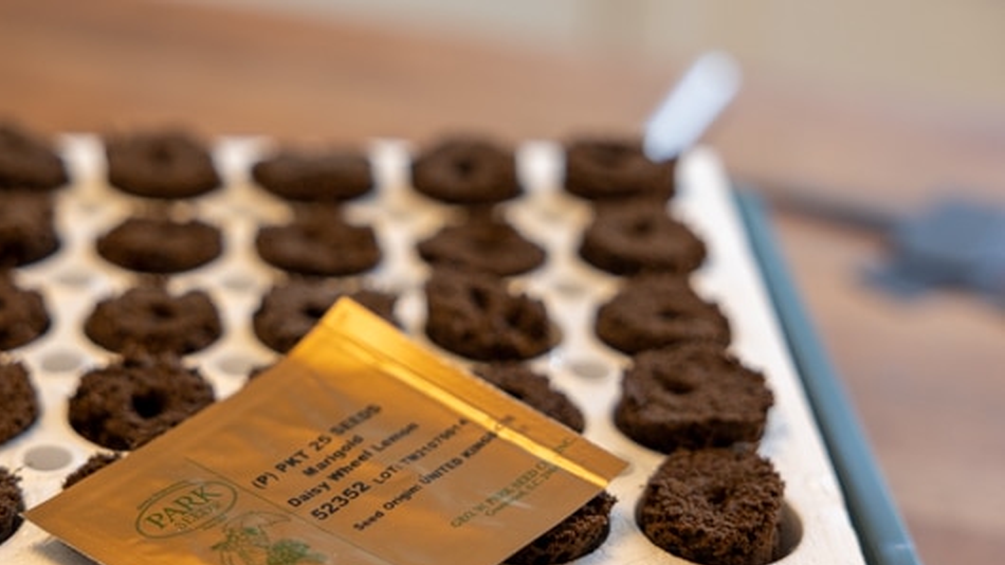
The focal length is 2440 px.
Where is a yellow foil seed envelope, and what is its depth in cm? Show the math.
Position in the image: (328, 499)
Edge pixels: (44, 528), (619, 459)
Size in pixels = √((619 - 44)² + (528 - 459)²) = 579 px
Real size ≈ 10.7 cm
Depth = focal length · real size / size in pixels = 2440 · 10.7 / 579 = 45.1 cm
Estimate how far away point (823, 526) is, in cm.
46.5
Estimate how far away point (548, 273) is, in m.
0.563
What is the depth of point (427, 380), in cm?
48.5
